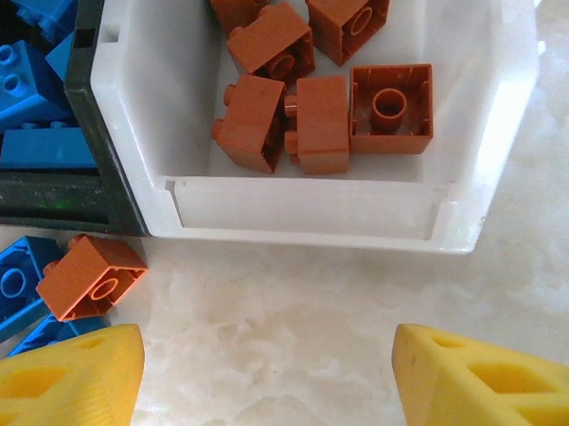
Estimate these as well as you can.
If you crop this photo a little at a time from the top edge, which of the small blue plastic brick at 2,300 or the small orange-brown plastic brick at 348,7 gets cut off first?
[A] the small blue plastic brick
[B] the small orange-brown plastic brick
[B] the small orange-brown plastic brick
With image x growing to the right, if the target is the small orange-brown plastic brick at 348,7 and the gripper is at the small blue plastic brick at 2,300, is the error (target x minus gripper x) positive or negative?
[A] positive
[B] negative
[A] positive
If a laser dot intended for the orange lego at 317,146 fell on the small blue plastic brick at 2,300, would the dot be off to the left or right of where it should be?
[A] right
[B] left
[B] left
